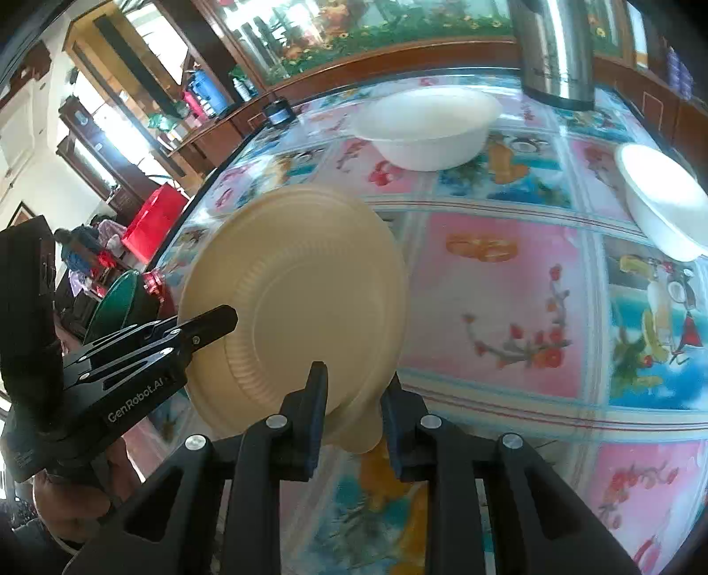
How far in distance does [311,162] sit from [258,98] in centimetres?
124.3

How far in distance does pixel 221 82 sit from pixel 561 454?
180.5cm

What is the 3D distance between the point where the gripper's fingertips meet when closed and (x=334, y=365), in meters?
0.019

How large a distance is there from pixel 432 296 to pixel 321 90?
4.341ft

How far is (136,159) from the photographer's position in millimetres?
2556

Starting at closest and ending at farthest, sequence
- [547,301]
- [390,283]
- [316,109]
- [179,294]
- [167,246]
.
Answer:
[390,283], [547,301], [179,294], [167,246], [316,109]

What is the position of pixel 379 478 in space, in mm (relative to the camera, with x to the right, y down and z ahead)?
(16, 100, 129)

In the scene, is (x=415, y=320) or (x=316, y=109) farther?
(x=316, y=109)

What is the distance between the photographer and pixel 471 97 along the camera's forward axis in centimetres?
20.9

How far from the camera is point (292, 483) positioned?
143 millimetres

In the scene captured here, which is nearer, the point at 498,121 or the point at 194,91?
the point at 498,121

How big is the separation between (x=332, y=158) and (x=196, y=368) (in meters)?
0.286

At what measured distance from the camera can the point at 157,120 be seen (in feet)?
4.018

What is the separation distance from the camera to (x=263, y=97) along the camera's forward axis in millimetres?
1090

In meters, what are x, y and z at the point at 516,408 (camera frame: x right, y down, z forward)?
(0.089, 0.058, 0.120)

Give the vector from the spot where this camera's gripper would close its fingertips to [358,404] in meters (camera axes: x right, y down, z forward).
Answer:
(0.001, 0.002, -0.032)

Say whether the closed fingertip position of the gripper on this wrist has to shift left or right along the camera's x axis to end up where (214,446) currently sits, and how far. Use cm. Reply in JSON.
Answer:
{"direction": "left", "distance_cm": 4.3}

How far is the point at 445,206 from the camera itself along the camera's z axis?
205mm

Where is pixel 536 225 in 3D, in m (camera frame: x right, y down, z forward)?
(0.138, -0.056, 0.164)

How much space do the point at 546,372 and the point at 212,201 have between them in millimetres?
508

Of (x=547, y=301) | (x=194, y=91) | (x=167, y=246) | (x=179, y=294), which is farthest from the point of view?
(x=194, y=91)

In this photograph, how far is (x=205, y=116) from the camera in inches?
53.76

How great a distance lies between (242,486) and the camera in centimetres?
5.0

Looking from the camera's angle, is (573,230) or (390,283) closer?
(390,283)

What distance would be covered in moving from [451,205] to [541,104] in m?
0.268

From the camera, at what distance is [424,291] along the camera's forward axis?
0.581 ft

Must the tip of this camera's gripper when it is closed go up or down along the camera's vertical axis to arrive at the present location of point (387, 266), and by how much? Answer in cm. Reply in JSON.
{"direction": "up", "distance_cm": 5.0}
